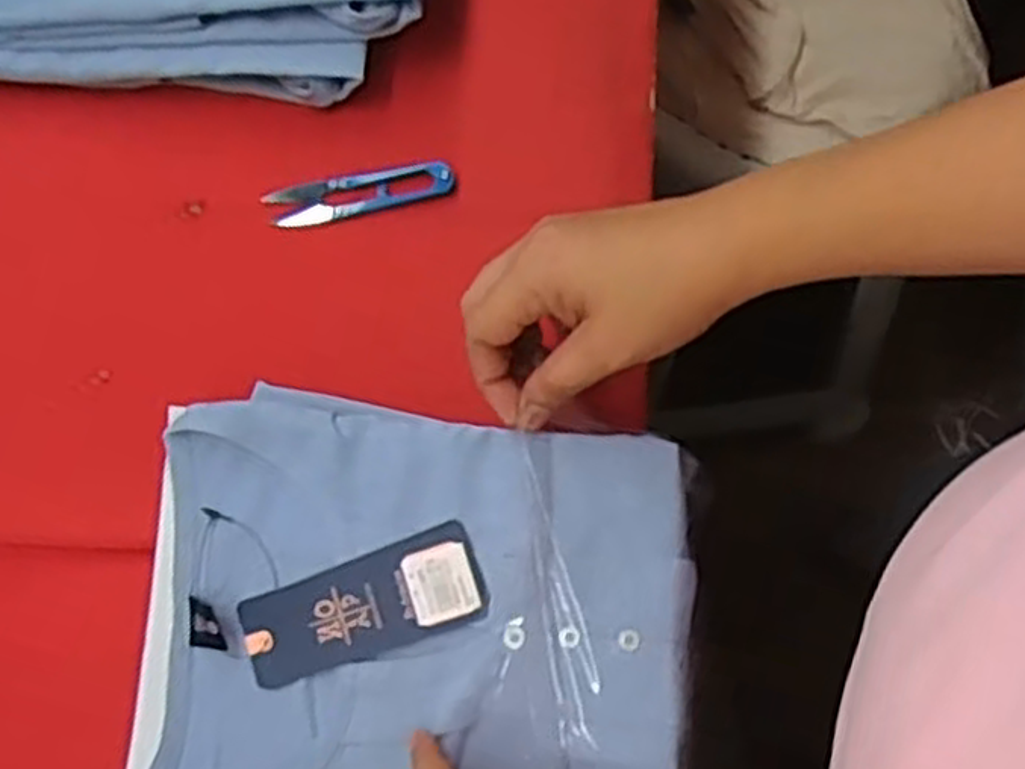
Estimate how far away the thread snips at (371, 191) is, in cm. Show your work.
Opposite edges: (272, 222), (458, 181)
Real span ≈ 10.6 cm
Apparent span = sqrt((458 - 272)^2 + (222 - 181)^2) = 190 px
Focal length ≈ 1040 px
Distance from the camera = focal length * real span / apparent span = 1040 * 10.6 / 190 = 58.0 cm
